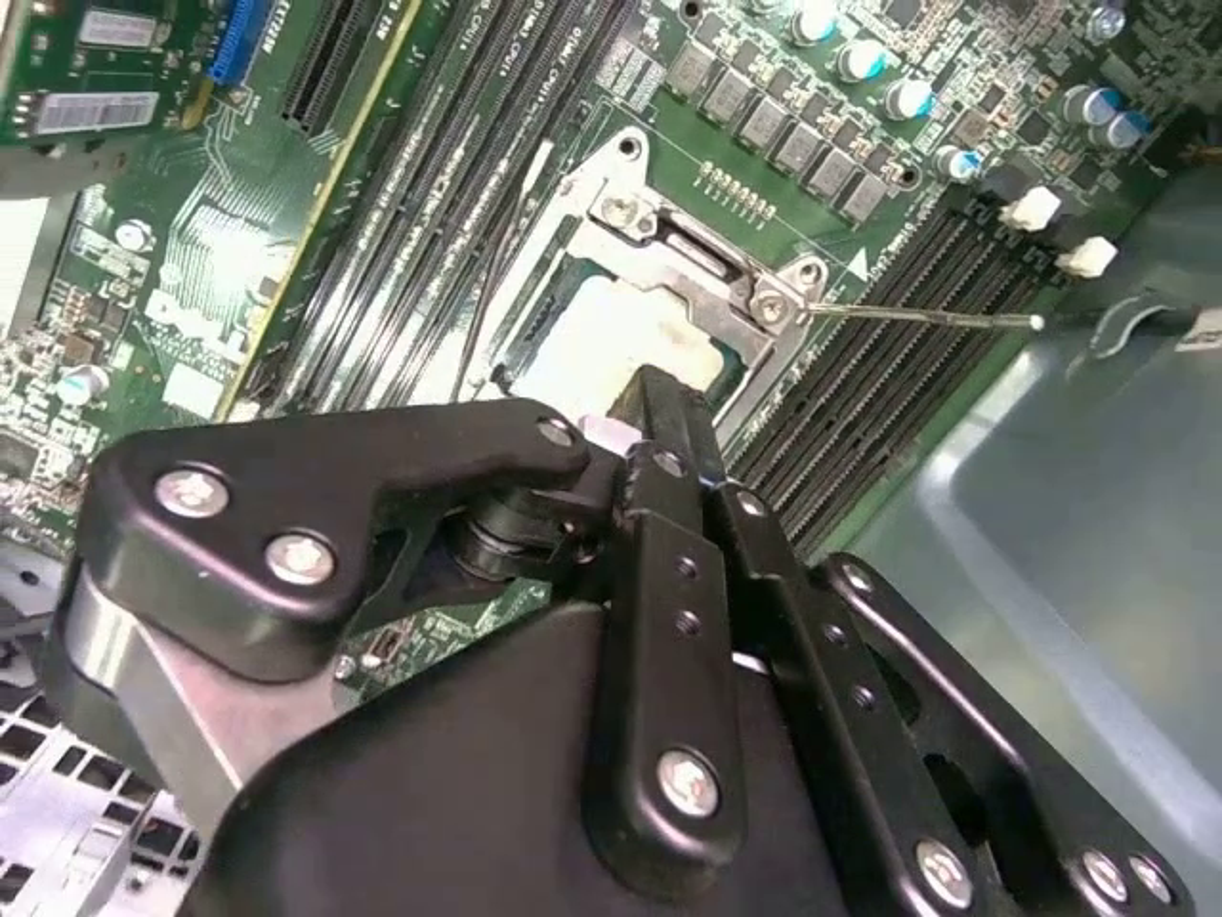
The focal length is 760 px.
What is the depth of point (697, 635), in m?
0.082
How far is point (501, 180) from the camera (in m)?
0.184
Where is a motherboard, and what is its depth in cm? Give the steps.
Position in the image: (375, 201)
Opposite edges: (42, 278), (1093, 278)
Apparent span = 1093 - 42 = 1051 px
Physical span ~ 27.5 cm
Depth = focal length * physical span / apparent span = 760 * 27.5 / 1051 = 19.9 cm
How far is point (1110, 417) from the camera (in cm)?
17.8
